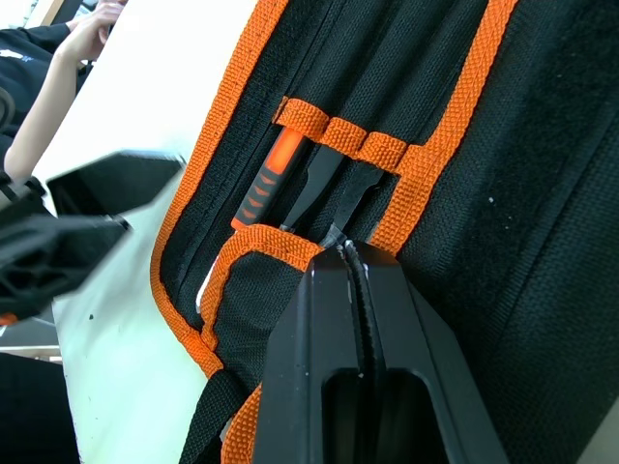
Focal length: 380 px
What is the distance between the surface at (x=315, y=68) and the surface at (x=215, y=240), measured point to point? I need it in cm. Digits only.
7.0
Estimate depth: the surface at (x=315, y=68). I need it in cm. Digits only.
12.3
Find the distance between the surface at (x=246, y=63) and the camera. I need it in cm. Digits only.
13.5
How far is the surface at (x=477, y=82) away from the surface at (x=108, y=188)? I need it in cm. Digits only.
15.7
